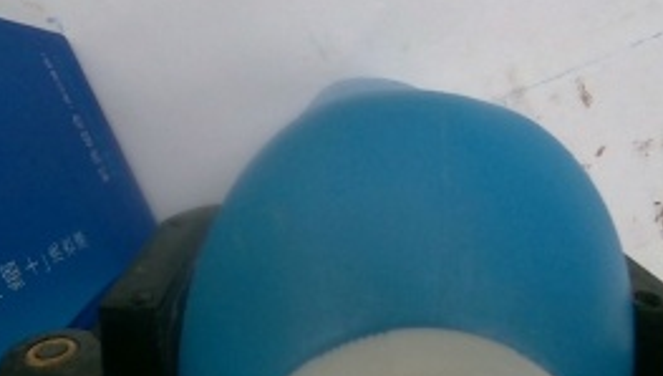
(1) how far between the surface at 218,109 and the surface at 31,99
Report lengths in centimeters. Roughly is fine.
Solution: 7 cm
(2) how far between the surface at 202,74 and the surface at 442,54
Report lengths in centimeters. Roughly is fine.
Solution: 9 cm
(3) how far between the surface at 218,324 and the surface at 127,228
Report lengths in centimeters. Roughly is fine.
Solution: 15 cm
(4) Which is closer: the surface at 218,324, the surface at 31,99?
Solution: the surface at 218,324
(5) the depth at the surface at 127,228? Report lengths in centimeters. Roughly is fine.
Solution: 19 cm
(6) Find the depth of the surface at 218,109. Report lengths in centimeters. Roughly is fine.
Solution: 22 cm
